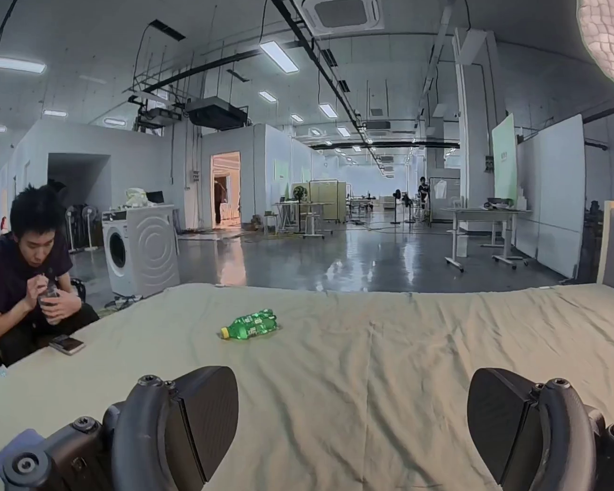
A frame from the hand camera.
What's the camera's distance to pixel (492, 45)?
405.9 cm
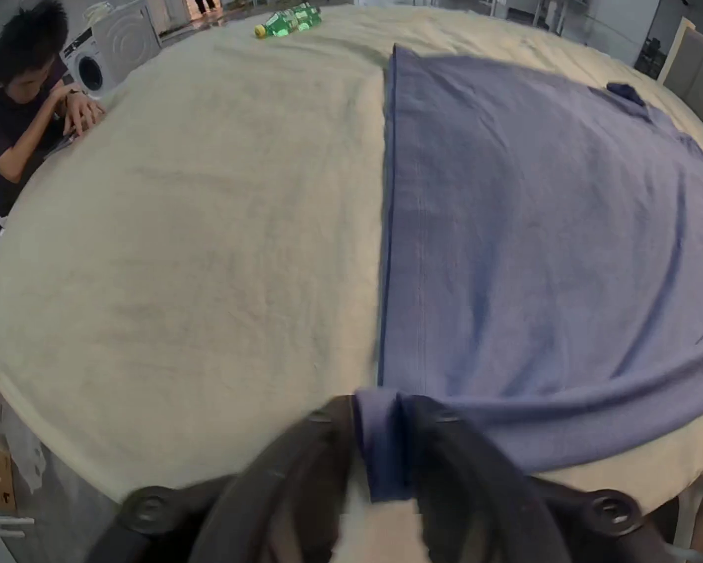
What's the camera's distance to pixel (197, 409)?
13.6 cm
